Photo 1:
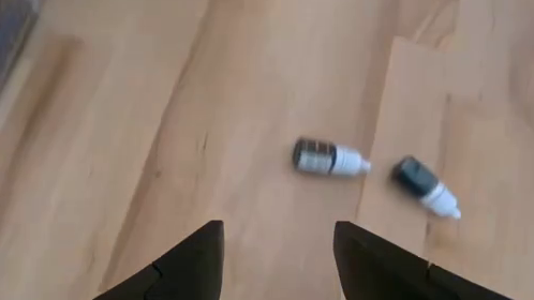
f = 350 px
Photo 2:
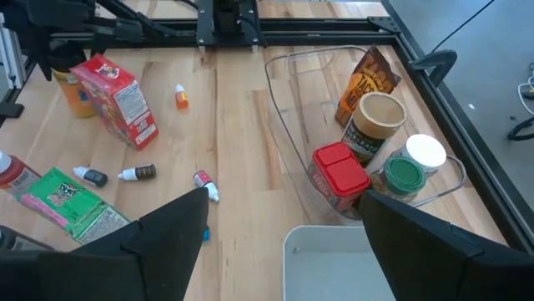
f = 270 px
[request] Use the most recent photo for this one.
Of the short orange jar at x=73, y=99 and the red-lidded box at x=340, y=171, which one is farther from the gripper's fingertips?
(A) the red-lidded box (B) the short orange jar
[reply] (B) the short orange jar
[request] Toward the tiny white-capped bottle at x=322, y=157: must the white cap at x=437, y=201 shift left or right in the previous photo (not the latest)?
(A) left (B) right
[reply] (A) left
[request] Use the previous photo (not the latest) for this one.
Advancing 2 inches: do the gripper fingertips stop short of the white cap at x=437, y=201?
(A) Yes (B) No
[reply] (A) Yes
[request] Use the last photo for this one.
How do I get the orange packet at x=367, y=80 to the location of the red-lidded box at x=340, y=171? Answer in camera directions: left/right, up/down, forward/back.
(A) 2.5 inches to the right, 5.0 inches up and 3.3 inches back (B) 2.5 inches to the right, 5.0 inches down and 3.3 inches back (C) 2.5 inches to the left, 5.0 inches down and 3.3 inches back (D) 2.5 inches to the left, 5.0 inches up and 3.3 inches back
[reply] (C) 2.5 inches to the left, 5.0 inches down and 3.3 inches back
